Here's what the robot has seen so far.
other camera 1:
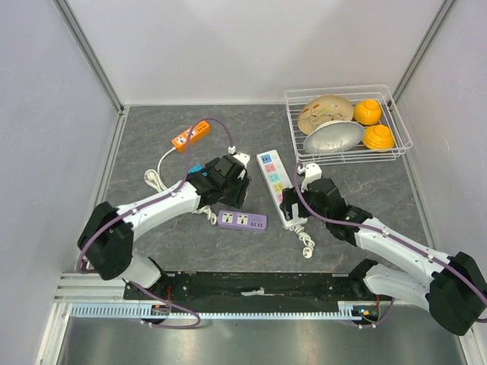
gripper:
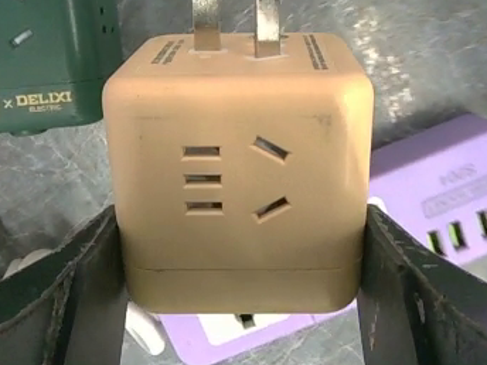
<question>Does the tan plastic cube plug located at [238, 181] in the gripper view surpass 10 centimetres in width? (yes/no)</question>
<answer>no</answer>
